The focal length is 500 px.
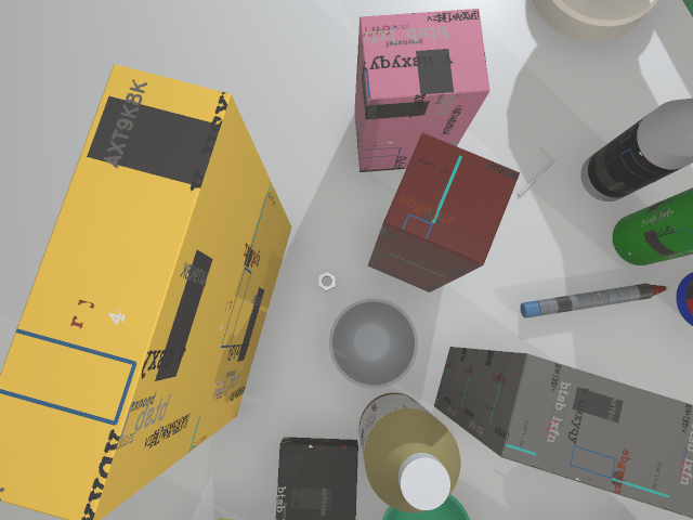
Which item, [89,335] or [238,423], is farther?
[238,423]

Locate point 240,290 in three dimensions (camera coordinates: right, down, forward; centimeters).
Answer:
(-7.5, 2.2, 35.3)

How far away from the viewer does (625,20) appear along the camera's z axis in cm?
50.7

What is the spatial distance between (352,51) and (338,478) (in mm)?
428

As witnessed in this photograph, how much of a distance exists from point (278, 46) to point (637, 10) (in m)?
0.371

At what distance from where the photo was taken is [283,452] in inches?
17.47

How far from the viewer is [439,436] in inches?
13.50

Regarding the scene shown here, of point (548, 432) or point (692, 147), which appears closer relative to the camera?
point (548, 432)

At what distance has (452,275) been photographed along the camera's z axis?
37.5 centimetres

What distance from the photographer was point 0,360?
48.3cm

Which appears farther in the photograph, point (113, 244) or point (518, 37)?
point (518, 37)

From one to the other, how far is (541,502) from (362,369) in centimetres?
20.8

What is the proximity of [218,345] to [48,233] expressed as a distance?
0.950ft

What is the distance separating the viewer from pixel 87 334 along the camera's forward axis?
0.210 meters

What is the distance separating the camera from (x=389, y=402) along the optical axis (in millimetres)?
421

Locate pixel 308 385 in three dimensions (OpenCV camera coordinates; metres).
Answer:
(-0.037, 0.121, 0.482)

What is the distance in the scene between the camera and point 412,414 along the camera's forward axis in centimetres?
35.6
